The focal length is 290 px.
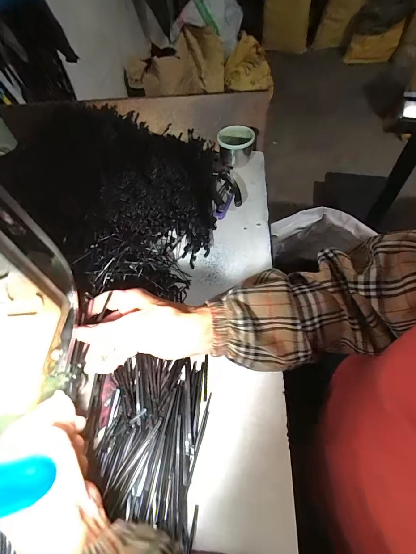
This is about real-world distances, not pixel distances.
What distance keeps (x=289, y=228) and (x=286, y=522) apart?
27.81 inches

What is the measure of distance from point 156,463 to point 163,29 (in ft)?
7.832

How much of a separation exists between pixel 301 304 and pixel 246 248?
0.172m

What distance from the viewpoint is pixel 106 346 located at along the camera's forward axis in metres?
0.302

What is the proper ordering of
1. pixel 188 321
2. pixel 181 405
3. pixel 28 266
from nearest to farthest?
pixel 28 266 < pixel 188 321 < pixel 181 405

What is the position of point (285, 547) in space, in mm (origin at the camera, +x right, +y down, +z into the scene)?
(70, 243, 256)

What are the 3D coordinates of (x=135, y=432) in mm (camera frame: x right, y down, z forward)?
(-78, 168, 307)

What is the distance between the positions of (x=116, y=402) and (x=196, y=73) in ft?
6.626

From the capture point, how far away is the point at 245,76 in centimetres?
213.6

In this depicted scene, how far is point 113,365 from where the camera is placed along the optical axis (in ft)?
0.990

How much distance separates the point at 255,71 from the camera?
2.202 meters

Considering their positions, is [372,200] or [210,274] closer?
[210,274]

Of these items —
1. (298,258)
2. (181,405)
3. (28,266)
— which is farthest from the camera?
(298,258)

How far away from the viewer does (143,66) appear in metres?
1.392

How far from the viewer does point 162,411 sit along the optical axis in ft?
1.053

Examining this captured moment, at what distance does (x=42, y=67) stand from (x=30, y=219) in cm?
73.3

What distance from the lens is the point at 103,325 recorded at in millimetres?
298

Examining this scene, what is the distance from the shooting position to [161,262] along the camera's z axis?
1.413ft

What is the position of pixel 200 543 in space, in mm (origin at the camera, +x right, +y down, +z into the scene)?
(-7, 246, 263)

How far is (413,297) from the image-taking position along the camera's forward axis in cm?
25.1

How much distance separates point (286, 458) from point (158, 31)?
2.390m

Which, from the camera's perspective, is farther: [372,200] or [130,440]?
[372,200]

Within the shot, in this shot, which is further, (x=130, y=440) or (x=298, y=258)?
(x=298, y=258)
